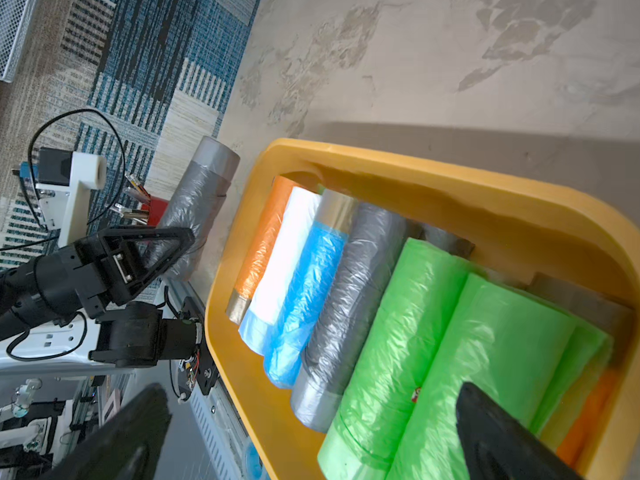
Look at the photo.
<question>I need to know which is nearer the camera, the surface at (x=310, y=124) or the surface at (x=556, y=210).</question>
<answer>surface at (x=556, y=210)</answer>
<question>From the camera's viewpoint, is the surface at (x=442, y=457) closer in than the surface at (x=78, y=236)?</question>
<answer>Yes.</answer>
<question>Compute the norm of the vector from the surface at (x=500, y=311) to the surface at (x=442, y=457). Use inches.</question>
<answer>2.7</answer>
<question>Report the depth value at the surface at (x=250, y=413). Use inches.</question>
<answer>11.0</answer>
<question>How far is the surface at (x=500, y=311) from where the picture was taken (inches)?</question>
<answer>5.4</answer>
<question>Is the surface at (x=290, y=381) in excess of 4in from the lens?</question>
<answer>Yes.</answer>
